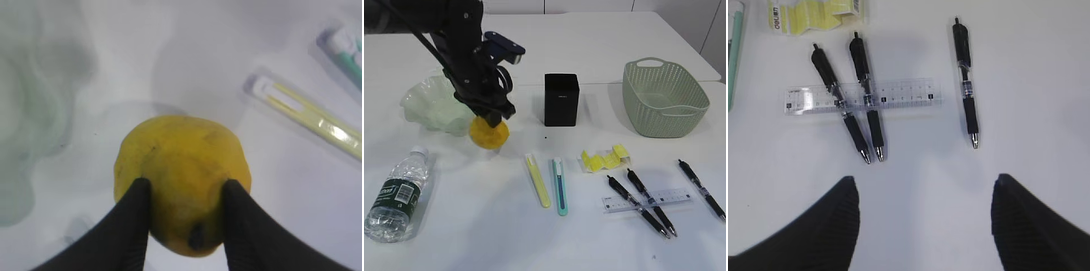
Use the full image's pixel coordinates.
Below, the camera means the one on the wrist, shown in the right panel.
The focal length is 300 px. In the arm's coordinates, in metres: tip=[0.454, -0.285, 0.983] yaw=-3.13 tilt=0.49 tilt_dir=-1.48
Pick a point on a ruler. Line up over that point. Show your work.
Ruler: pixel (864, 96)
Going straight down, the gripper lands at: (927, 157)
Gap right in the image ≈ -0.067 m
Gap up in the image ≈ 0.065 m
Image right, in the arm's axes = (cos(yaw), sin(yaw)) = (cos(-3.13), sin(-3.13)) = (-1.000, -0.012)
Image up, in the arm's axes = (-sin(yaw), cos(yaw)) = (0.012, -1.000)
Move = gap right * image right + gap up * image up = -0.067 * (-1.000, -0.012) + 0.065 * (0.012, -1.000) = (0.068, -0.064) m
New position = tip + move = (0.454, -0.285) + (0.068, -0.064) = (0.522, -0.349) m
Distance to move = sqrt(0.068^2 + (-0.064)^2) = 0.093 m
Lined up already (within 0.02 m)? 0.093 >= 0.02, so no
